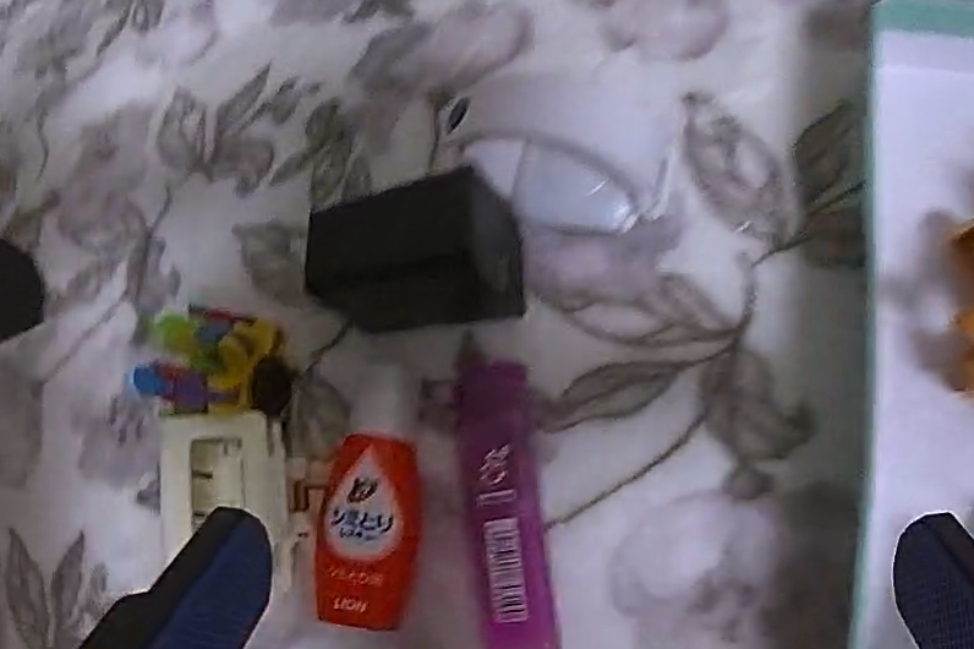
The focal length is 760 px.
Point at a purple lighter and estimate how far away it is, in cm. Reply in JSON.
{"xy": [505, 540], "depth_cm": 18.1}
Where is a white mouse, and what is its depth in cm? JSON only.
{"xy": [564, 179], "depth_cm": 21.5}
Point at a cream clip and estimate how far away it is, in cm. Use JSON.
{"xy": [222, 473], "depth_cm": 18.8}
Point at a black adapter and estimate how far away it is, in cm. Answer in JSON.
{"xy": [417, 249], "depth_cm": 18.4}
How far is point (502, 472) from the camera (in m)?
0.19
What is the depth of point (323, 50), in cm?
27.3
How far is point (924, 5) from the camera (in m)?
0.19
